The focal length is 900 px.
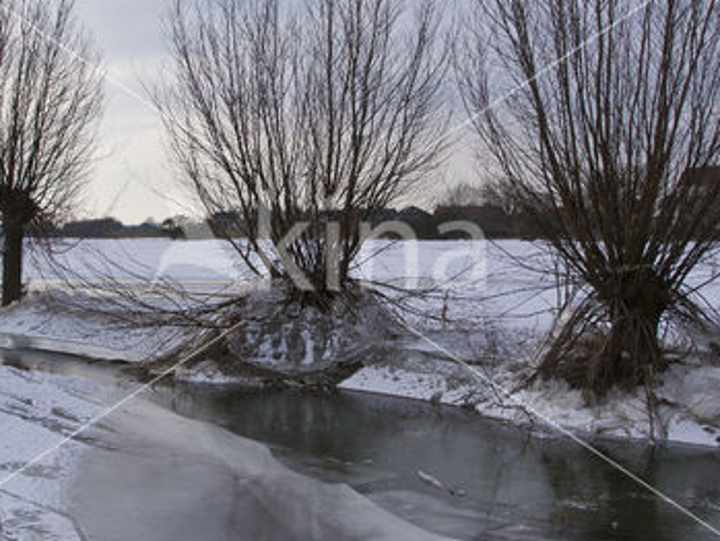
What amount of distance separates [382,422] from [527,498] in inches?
153

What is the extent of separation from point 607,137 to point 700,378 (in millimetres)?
3332

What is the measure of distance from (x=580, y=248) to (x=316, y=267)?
4828mm

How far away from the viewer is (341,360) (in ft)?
50.0

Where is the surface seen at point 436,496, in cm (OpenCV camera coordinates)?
(69, 206, 830)

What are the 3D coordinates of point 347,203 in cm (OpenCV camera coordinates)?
(-23, -121, 1610)

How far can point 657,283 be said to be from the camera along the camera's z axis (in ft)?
40.3

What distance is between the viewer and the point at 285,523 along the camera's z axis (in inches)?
282

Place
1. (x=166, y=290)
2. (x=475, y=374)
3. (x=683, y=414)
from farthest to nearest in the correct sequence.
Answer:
(x=166, y=290) → (x=475, y=374) → (x=683, y=414)

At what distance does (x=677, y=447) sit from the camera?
1070cm

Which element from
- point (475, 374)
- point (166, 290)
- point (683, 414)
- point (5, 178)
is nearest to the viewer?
point (683, 414)

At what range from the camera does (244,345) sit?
614 inches

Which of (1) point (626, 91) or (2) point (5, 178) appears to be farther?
(2) point (5, 178)

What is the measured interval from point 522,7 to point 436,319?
5766 mm

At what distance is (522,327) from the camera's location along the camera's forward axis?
15.9m

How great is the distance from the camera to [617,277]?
40.1 ft

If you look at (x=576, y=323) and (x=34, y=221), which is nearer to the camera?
(x=576, y=323)

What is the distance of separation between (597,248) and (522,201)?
132cm

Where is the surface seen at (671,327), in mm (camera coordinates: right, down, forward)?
(4390, 795, 12917)

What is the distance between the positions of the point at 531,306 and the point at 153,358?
8893 millimetres

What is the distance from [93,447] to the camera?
9013mm

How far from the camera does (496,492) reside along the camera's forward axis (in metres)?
8.50

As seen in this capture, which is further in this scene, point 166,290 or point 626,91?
point 166,290
